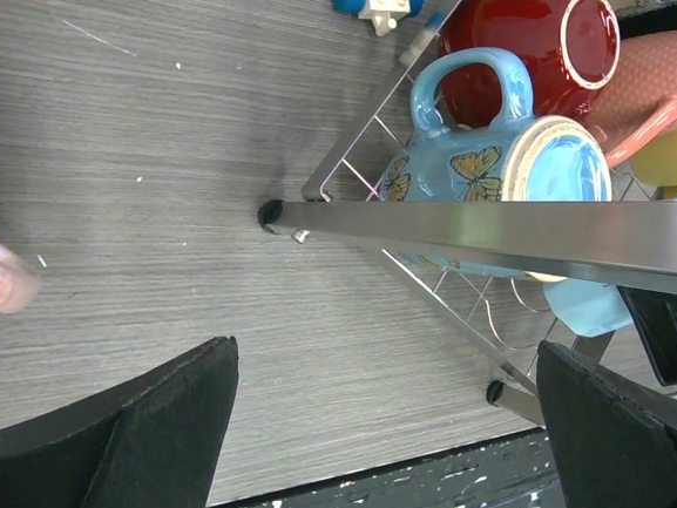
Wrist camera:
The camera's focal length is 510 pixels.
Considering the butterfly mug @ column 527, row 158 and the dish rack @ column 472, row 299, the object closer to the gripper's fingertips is the butterfly mug.
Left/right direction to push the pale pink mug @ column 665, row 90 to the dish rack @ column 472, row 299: left.
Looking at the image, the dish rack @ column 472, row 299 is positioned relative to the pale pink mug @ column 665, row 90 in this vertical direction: down.
